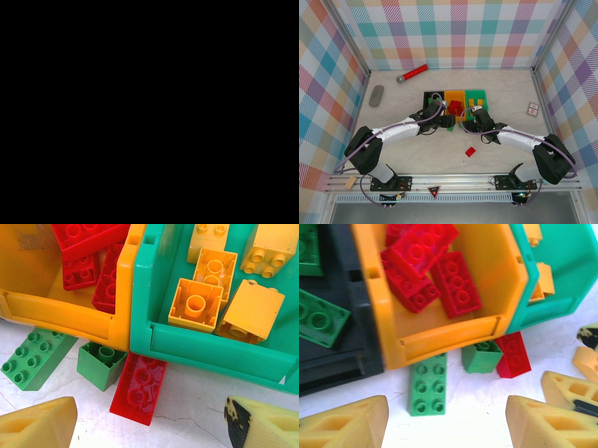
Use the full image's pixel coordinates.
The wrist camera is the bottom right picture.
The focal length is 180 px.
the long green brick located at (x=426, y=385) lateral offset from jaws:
left by 2 cm
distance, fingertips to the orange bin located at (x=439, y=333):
7 cm
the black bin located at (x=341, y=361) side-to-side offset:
left by 7 cm
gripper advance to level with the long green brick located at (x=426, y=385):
6 cm
